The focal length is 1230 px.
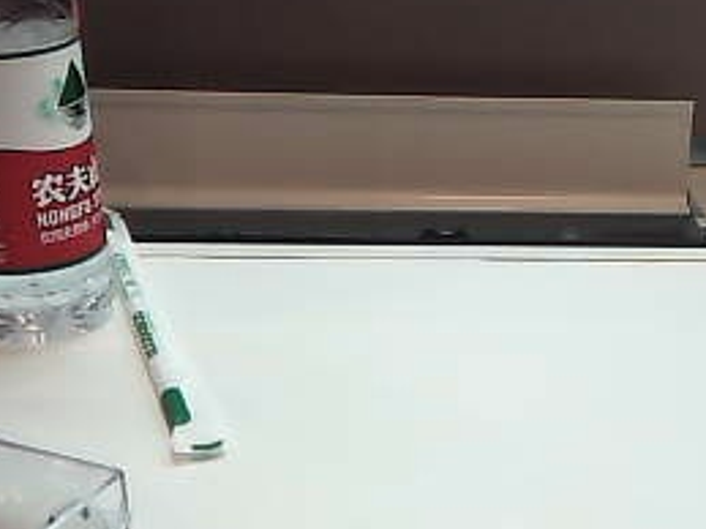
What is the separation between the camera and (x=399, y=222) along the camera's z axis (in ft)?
2.27

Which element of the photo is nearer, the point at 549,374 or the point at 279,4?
the point at 549,374

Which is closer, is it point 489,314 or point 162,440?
point 162,440

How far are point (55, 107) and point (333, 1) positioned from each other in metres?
0.24

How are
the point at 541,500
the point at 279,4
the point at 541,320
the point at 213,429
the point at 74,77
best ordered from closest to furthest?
the point at 541,500 < the point at 213,429 < the point at 74,77 < the point at 541,320 < the point at 279,4

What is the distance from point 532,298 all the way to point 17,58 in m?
0.25

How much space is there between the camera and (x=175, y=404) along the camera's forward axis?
48.5 centimetres

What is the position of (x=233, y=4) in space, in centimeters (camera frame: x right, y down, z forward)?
(-6.6, -14.6, 71.6)

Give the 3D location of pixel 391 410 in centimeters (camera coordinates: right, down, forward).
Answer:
(1.5, 5.8, 49.3)

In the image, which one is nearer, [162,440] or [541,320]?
[162,440]

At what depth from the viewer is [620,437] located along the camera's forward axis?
1.545ft

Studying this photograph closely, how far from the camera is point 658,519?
41.8 centimetres

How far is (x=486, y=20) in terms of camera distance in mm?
716

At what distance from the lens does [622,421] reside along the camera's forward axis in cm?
48.2

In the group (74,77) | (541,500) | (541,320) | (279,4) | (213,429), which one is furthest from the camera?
(279,4)

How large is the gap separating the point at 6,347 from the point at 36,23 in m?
0.14

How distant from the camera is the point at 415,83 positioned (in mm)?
736

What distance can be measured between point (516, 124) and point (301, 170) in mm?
129

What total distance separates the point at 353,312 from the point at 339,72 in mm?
204

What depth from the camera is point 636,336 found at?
0.55m

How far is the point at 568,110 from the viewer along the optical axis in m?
0.71

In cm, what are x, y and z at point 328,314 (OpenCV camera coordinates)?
(-1.1, 2.4, 57.9)

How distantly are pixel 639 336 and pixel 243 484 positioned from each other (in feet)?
0.68
